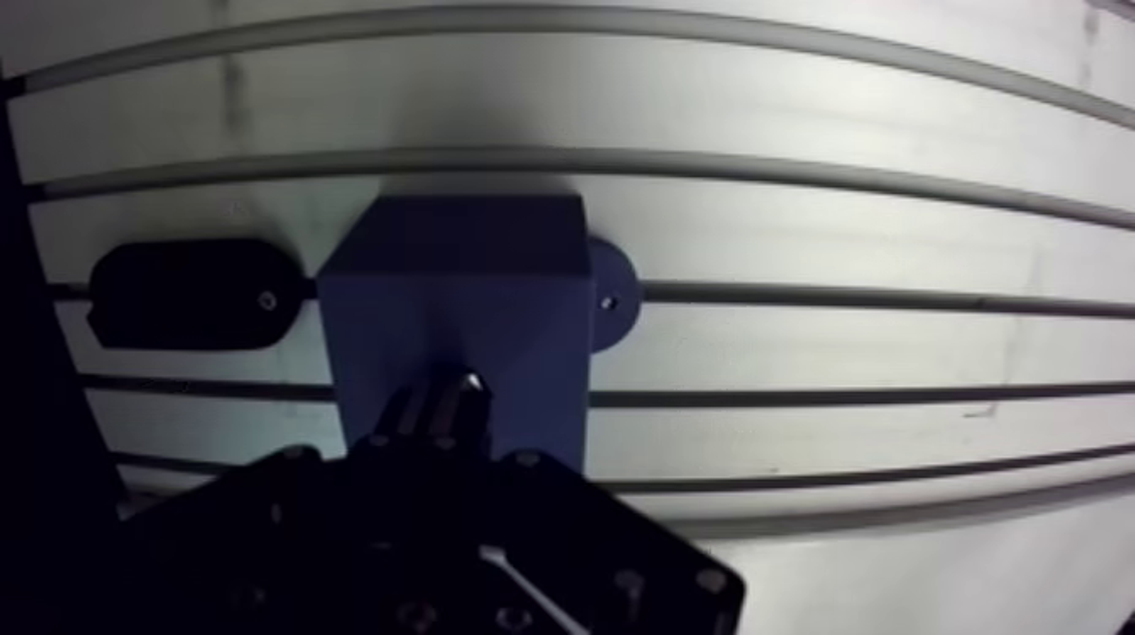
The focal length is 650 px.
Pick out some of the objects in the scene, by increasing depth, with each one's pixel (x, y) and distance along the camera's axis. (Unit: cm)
- blue box: [502, 289], 16.8 cm
- black plastic part: [203, 294], 22.9 cm

